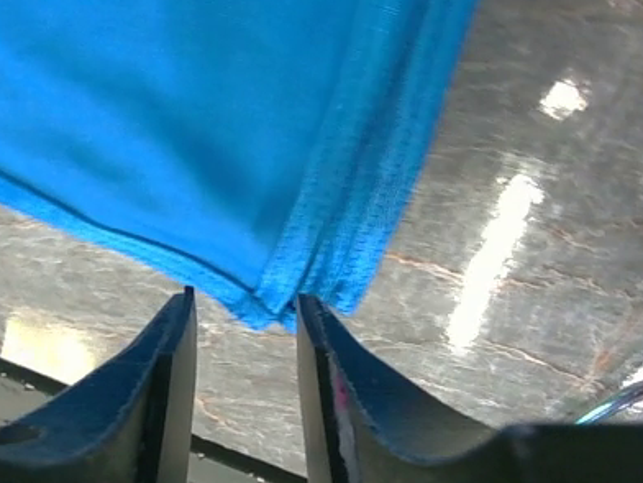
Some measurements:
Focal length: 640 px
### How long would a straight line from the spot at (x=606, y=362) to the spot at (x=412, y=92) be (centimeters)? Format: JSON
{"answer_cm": 9.4}

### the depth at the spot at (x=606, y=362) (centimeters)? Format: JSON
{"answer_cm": 17.7}

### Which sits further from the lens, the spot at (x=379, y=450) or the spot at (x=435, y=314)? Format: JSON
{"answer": "spot at (x=435, y=314)"}

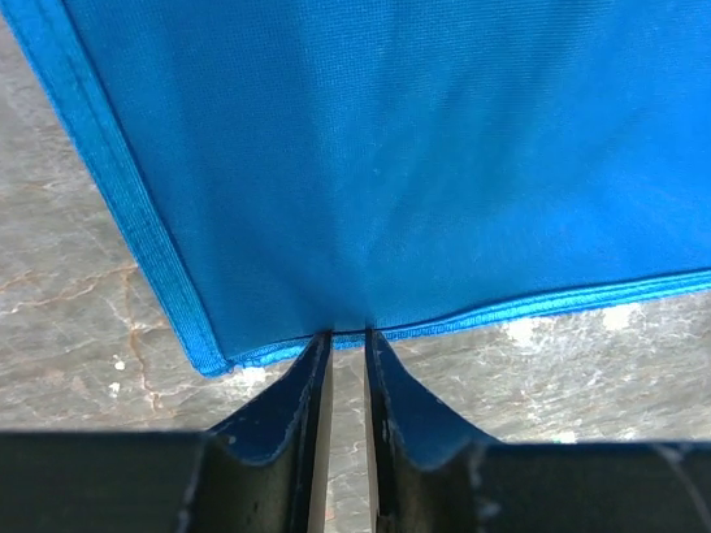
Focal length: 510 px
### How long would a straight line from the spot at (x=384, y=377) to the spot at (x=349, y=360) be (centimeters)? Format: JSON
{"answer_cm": 6.7}

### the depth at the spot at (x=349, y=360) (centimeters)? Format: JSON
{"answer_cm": 17.3}

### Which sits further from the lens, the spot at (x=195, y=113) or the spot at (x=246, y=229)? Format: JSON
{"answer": "spot at (x=246, y=229)"}

